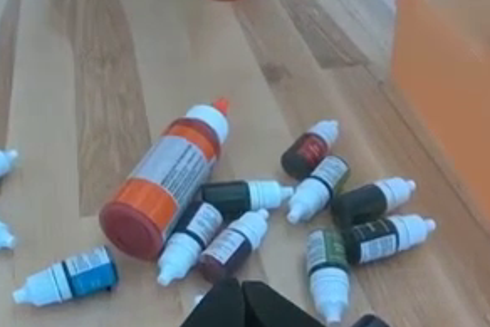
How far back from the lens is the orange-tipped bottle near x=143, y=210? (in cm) 25.9
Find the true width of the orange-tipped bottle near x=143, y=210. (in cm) 3.2
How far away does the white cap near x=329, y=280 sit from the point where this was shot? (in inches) 9.7
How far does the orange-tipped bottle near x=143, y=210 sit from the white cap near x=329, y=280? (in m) 0.092
